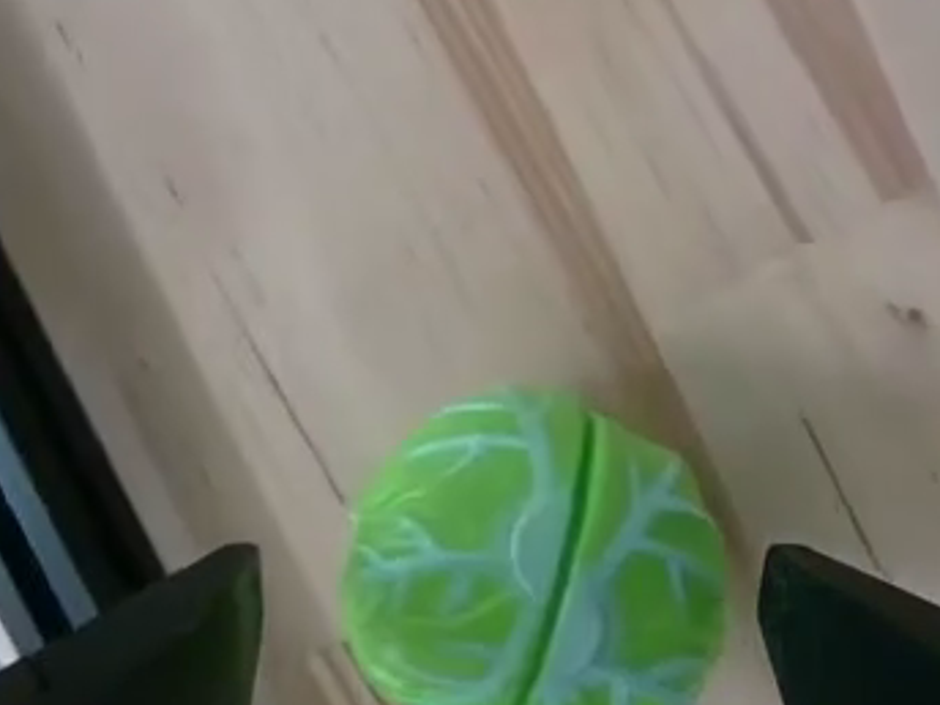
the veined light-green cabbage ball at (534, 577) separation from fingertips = 5 millimetres
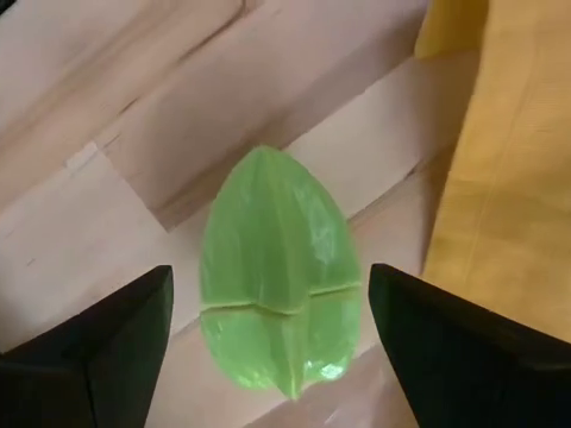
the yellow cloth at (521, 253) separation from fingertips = 89 millimetres
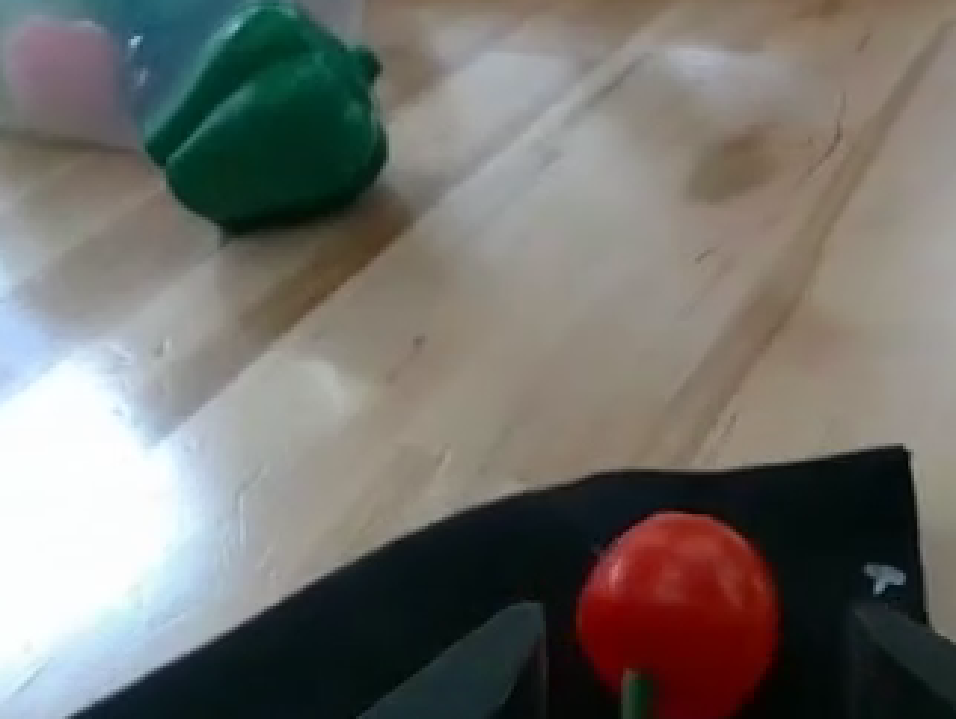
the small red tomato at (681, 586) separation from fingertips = 9 millimetres
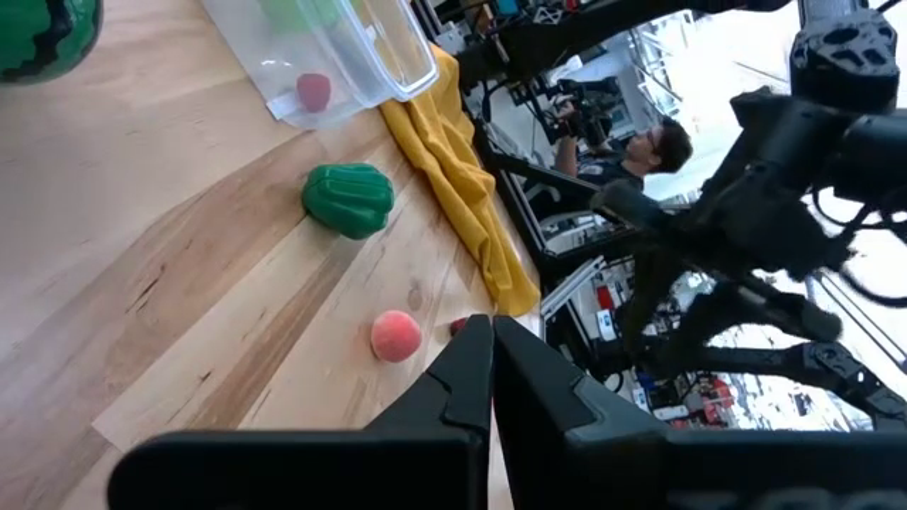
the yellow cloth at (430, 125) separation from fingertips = 428 millimetres
